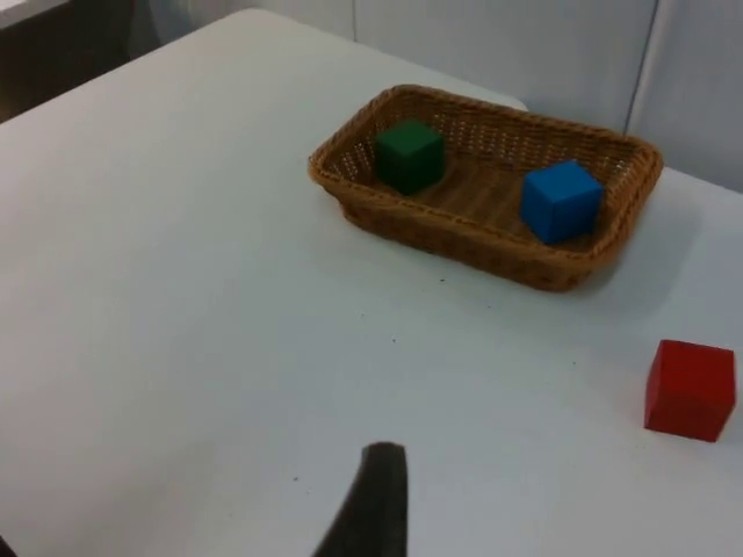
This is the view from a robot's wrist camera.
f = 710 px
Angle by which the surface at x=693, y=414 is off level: 88 degrees
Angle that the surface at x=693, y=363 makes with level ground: 0 degrees
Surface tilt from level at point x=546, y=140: 72 degrees
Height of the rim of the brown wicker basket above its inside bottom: 55 millimetres
